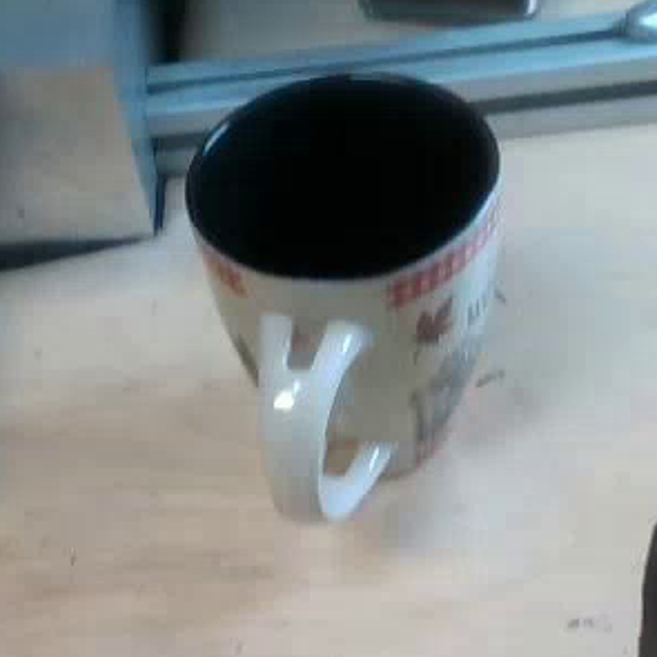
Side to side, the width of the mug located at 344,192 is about 7.4 cm.
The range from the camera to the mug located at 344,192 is 40.8 cm.
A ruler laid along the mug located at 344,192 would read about 11.5 cm.
